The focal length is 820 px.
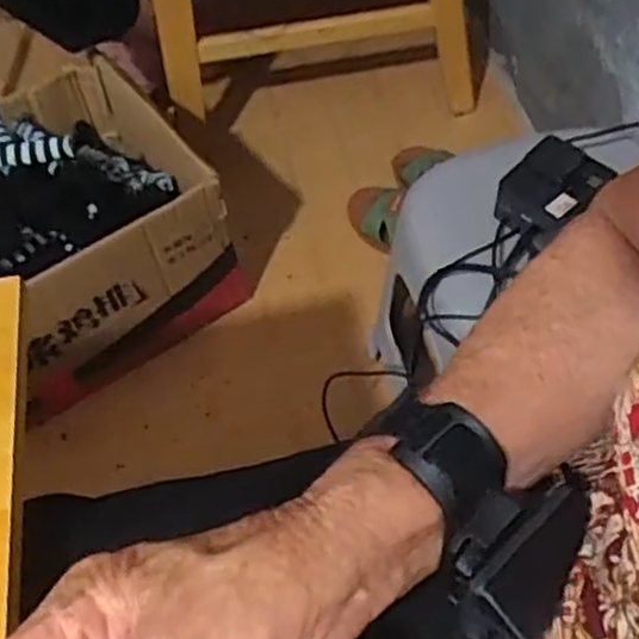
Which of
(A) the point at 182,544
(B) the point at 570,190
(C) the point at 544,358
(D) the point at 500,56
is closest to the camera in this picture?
(A) the point at 182,544

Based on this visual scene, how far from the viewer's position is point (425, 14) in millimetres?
1168

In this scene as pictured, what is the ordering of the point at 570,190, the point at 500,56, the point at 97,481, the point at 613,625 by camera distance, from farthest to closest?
the point at 500,56, the point at 97,481, the point at 570,190, the point at 613,625

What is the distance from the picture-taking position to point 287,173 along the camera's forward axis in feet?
3.876

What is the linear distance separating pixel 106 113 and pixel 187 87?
0.496 feet

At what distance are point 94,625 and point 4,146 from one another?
2.439ft

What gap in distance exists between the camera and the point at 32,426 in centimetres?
96.1

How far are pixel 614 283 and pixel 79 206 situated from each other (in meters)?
0.695

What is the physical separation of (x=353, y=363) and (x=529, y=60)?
52.3 cm

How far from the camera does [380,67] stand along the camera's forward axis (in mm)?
1369

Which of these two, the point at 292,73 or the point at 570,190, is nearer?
the point at 570,190

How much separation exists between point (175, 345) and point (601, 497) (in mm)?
767

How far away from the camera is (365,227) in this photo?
1.093m

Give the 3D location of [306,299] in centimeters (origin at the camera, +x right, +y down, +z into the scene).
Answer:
(-1.6, -2.6, 105.8)

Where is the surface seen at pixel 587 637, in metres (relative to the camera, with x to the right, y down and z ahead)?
(0.099, 0.118, 0.299)

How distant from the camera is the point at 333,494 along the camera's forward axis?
273 millimetres

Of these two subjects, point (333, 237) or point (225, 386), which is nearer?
point (225, 386)

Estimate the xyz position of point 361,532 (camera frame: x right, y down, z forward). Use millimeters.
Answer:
(14, 69, 265)

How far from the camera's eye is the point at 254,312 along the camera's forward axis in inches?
40.98

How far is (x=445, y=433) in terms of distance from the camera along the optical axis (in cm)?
29.6

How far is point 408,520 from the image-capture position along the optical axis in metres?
0.278

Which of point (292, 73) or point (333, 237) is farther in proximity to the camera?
point (292, 73)

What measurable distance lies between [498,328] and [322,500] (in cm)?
10.6
